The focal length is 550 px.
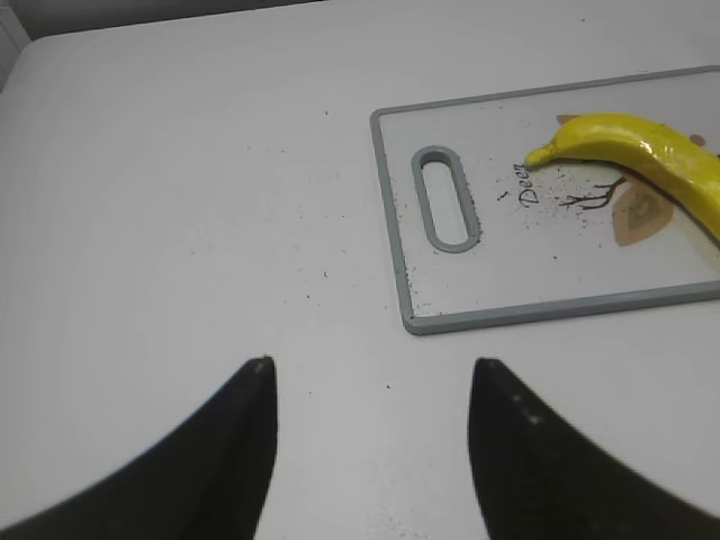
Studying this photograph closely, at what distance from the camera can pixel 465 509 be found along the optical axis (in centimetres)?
30.7

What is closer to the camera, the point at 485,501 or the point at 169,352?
the point at 485,501

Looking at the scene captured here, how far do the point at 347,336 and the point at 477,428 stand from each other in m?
0.27

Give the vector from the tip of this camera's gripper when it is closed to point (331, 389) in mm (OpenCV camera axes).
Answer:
(-23, 55, 234)

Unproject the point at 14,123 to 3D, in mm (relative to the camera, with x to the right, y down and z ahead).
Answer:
(-339, -126, 541)

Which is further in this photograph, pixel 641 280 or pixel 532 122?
pixel 532 122

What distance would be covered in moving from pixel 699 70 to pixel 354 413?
43.4 centimetres

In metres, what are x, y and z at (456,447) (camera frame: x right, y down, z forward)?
(0.055, 0.114, 0.327)

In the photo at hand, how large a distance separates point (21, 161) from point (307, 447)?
15.08 inches

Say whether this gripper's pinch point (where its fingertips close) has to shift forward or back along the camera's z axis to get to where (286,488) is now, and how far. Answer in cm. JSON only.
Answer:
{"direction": "forward", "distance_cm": 20.0}

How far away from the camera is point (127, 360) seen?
1.238 ft

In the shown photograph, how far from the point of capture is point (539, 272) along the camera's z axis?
38.6cm

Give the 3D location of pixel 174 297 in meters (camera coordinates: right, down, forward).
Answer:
(-0.138, 0.032, 0.405)

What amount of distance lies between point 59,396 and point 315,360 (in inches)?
6.67

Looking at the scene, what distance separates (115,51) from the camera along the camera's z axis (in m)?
0.60

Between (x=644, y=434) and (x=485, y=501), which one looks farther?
(x=644, y=434)

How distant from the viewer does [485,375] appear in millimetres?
108

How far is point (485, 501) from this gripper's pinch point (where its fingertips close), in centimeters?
2.9

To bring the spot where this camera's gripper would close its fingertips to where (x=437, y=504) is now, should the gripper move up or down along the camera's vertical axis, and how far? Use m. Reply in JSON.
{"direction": "down", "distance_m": 0.107}

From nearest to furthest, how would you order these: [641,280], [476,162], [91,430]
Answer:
[91,430], [641,280], [476,162]

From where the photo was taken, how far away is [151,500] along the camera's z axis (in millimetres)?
69

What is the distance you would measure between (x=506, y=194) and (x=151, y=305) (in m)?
0.28

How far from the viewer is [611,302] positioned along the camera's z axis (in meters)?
0.37

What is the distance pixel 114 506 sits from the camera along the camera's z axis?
0.220 ft

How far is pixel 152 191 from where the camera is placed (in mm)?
471

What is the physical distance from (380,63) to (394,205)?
19.1cm

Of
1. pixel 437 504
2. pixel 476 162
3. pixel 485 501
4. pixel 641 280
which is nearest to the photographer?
pixel 485 501
